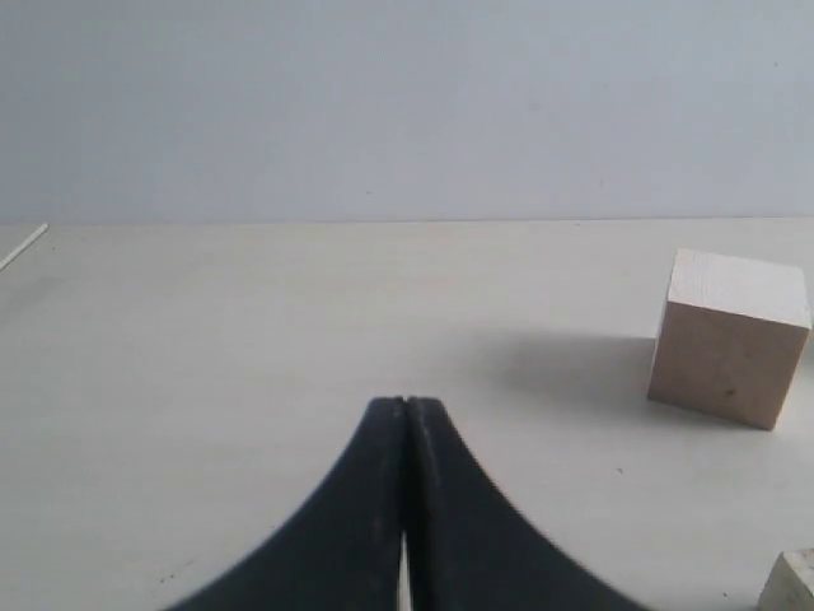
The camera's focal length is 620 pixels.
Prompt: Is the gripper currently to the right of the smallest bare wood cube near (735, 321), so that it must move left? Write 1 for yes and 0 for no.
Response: 0

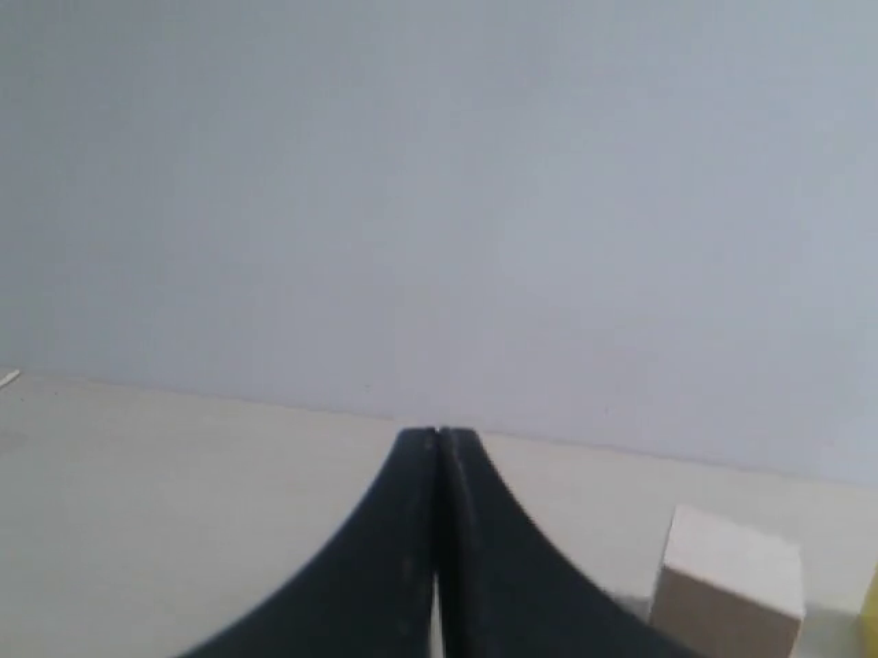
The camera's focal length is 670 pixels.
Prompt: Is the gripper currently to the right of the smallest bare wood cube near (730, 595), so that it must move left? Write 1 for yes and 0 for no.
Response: 0

